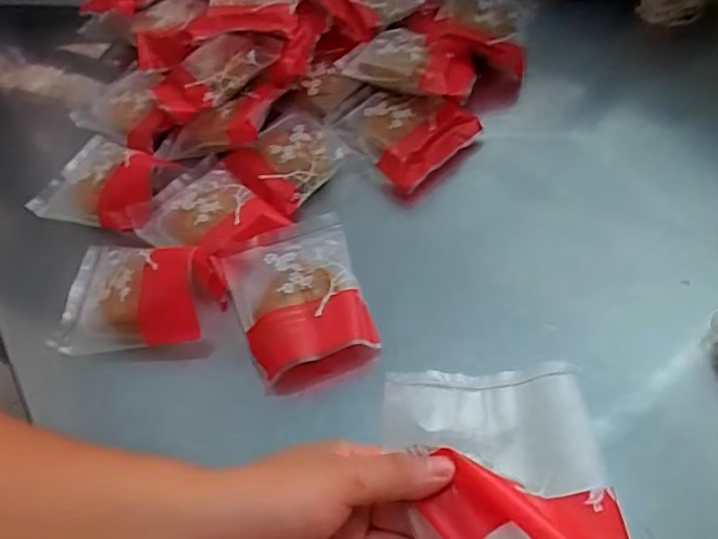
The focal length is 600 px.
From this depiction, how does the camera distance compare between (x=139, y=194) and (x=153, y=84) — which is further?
(x=153, y=84)

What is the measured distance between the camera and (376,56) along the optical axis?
1.925ft

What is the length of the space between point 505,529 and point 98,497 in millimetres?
183

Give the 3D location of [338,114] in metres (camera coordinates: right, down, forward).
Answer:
(-0.021, -0.152, 0.592)

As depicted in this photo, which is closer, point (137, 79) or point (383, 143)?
point (383, 143)

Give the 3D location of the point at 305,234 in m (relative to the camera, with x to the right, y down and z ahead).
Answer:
(-0.046, -0.030, 0.519)

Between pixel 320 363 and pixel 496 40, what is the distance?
0.385 m

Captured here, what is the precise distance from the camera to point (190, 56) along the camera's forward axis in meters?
0.612

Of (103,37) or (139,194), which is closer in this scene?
(139,194)

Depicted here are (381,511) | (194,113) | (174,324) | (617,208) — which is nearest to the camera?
(381,511)

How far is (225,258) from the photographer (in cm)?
50.7

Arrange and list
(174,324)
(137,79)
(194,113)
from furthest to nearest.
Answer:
(137,79), (194,113), (174,324)

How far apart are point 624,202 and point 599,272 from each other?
7.6cm

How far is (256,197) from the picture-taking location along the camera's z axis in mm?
535

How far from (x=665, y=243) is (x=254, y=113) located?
385 millimetres

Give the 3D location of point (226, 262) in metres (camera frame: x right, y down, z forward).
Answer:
(-0.111, -0.006, 0.508)

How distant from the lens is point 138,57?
2.079ft

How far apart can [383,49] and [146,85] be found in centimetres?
24.8

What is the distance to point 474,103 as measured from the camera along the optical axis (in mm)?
617

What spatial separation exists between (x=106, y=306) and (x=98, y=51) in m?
0.456

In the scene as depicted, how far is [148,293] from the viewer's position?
1.574 feet

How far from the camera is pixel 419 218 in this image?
55.8 centimetres

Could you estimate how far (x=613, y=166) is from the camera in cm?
54.5
